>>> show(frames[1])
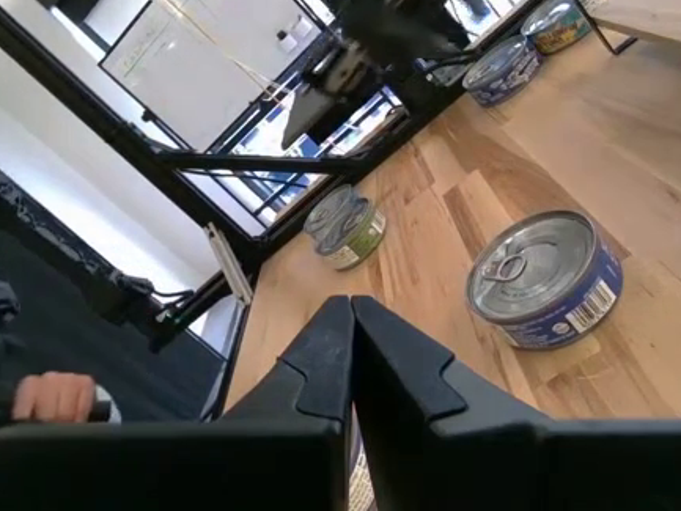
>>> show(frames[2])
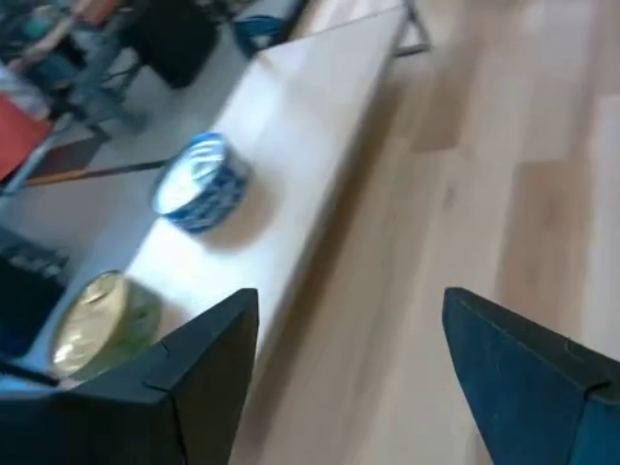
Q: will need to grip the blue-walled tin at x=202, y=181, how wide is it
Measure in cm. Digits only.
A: 7.8
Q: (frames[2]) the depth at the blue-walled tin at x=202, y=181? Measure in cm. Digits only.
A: 33.4
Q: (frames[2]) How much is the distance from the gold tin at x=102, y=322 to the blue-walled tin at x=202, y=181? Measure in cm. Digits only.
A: 12.8
